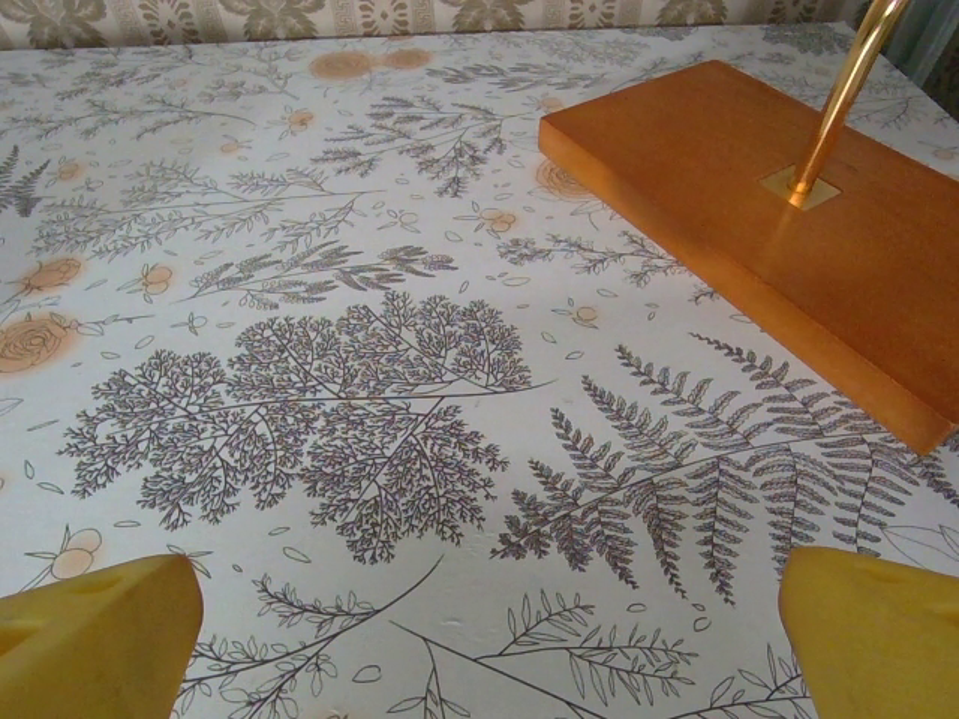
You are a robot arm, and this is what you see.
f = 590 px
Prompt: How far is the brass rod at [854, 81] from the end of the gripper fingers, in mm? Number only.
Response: 222

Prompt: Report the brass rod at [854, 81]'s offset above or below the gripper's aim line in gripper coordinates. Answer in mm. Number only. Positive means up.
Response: 74

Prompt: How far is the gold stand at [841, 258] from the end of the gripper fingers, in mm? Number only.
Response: 198

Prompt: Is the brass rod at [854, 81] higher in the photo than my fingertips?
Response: yes

